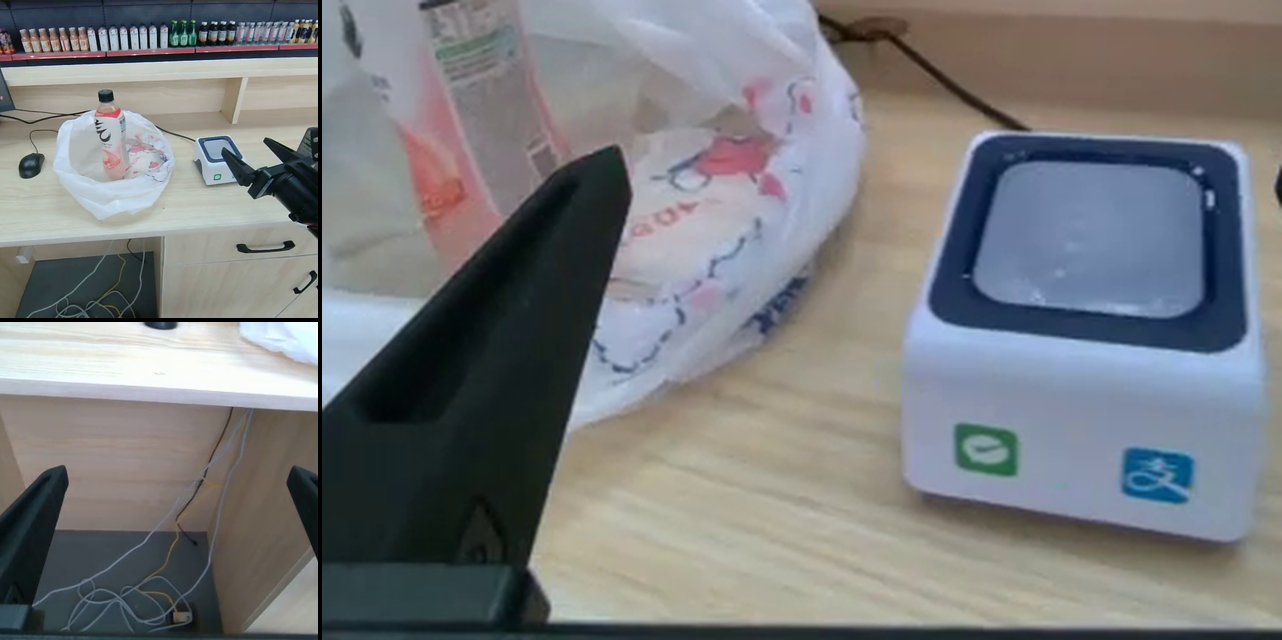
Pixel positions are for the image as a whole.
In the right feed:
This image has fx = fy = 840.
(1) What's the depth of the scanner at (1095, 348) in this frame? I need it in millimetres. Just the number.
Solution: 214
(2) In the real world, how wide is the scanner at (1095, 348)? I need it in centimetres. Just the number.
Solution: 8.9
